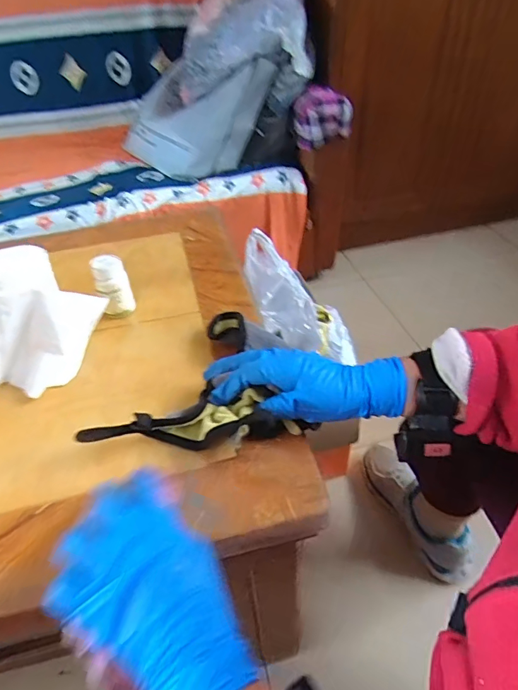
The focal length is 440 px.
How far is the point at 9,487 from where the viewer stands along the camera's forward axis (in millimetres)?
416

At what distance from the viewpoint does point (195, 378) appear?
51.0cm

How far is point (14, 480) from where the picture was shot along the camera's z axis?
421 millimetres

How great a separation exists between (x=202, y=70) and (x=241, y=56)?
0.12m

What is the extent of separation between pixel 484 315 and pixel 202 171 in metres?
1.17

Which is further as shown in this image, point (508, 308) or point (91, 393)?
point (508, 308)

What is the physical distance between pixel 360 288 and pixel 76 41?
1130 mm

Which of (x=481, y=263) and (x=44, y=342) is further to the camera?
(x=481, y=263)

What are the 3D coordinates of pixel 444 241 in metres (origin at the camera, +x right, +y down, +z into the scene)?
(0.653, -0.365, 1.556)

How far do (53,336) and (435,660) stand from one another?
49.5 centimetres

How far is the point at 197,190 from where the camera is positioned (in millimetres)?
1141

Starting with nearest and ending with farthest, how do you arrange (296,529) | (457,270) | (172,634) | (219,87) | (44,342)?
(172,634), (296,529), (44,342), (219,87), (457,270)

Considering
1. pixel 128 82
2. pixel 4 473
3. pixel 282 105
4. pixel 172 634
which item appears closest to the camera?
pixel 172 634

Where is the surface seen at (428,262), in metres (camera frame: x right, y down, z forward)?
(0.600, -0.295, 1.566)

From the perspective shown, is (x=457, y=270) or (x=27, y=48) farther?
(x=457, y=270)

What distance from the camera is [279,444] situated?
0.44 m

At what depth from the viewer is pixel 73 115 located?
1352 millimetres

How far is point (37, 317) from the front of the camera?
47.8cm

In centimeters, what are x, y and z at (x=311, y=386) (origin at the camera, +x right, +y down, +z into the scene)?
(5.0, 3.9, 42.3)

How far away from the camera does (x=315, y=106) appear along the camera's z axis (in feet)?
3.60

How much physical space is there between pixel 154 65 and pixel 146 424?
1322mm

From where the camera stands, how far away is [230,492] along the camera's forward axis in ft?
1.33

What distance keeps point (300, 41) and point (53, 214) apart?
0.73 m
